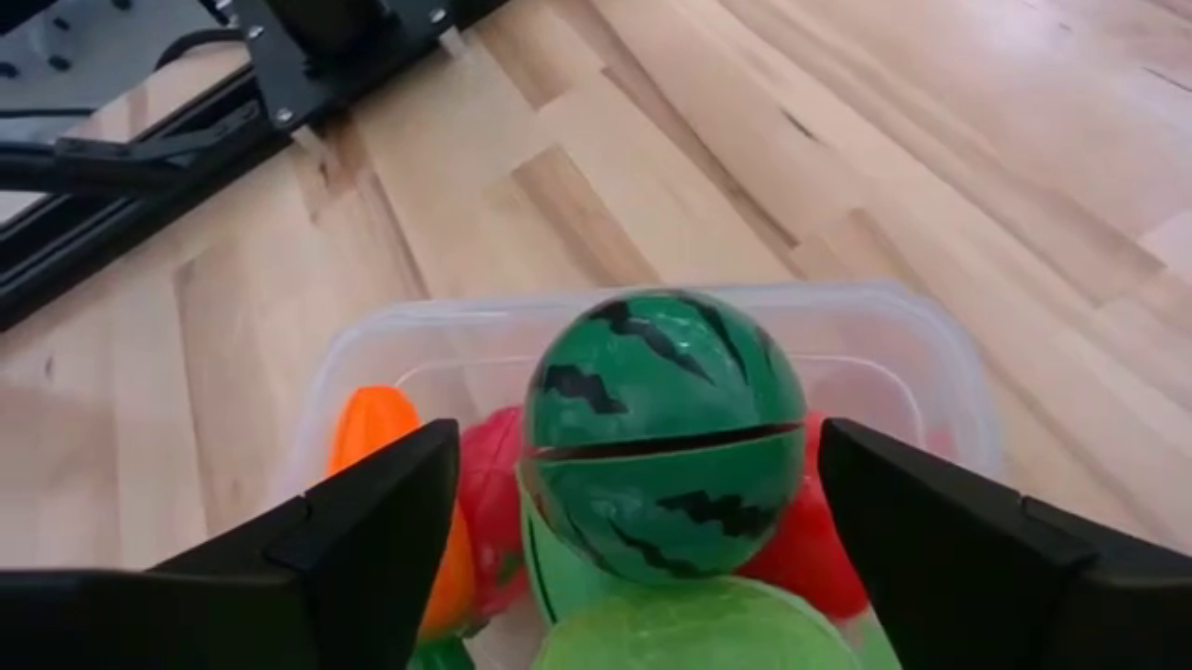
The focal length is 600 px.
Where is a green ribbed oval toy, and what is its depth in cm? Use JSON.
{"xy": [663, 401], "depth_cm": 9.7}
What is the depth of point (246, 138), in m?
0.371
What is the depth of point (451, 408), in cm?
22.2
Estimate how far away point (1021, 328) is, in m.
0.209
